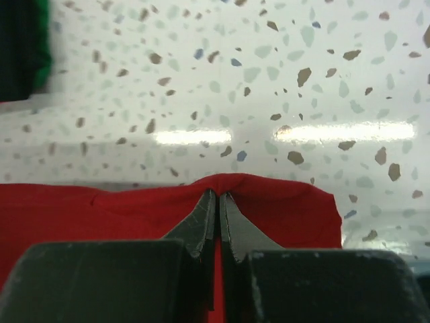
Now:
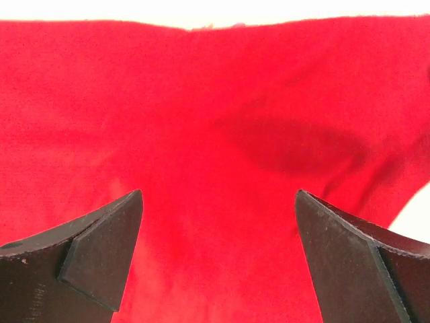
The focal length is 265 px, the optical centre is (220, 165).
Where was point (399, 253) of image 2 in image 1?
on the gripper
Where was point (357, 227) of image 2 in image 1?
on the gripper
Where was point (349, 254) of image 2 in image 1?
on the gripper
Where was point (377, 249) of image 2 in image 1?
on the gripper
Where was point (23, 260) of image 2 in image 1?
on the gripper
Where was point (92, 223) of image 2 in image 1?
on the gripper
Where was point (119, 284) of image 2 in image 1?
on the gripper
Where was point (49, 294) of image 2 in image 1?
on the gripper
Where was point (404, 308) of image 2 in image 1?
on the gripper
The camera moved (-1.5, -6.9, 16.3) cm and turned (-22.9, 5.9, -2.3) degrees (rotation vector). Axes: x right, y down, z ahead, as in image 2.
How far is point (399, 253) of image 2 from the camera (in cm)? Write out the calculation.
Match in image 1: it moves with the camera, so can't triangulate
Depth by eye: about 6.3 cm
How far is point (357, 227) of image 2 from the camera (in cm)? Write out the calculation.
Match in image 1: it moves with the camera, so can't triangulate
Depth by eye: about 8.9 cm
